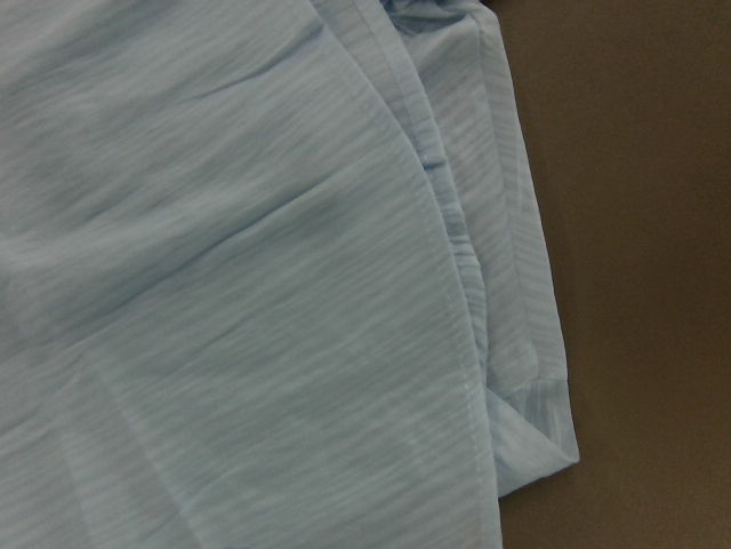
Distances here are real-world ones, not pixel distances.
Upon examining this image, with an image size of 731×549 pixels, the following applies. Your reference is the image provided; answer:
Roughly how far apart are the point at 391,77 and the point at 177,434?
0.165m

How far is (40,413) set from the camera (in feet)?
0.700

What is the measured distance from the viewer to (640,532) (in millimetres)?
198

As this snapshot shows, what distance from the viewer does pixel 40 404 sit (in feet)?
0.701

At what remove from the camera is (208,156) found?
0.698 ft

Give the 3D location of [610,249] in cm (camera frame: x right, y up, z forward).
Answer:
(9.4, 0.9, 20.4)

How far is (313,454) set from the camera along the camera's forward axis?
0.206 metres

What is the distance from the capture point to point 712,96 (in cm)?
20.5

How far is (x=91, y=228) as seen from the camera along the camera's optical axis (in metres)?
0.215

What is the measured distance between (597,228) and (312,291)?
0.374 ft

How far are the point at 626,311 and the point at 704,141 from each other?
7.3 centimetres

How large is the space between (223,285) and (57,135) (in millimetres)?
93

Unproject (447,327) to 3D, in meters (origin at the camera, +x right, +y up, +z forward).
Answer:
(0.031, -0.021, 0.205)

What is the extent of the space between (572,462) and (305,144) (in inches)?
6.30

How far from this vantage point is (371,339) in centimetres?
20.7

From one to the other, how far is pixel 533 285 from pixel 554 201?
34 millimetres

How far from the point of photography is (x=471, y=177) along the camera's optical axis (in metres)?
0.208

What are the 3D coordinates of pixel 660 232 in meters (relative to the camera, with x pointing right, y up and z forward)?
(0.113, 0.015, 0.204)
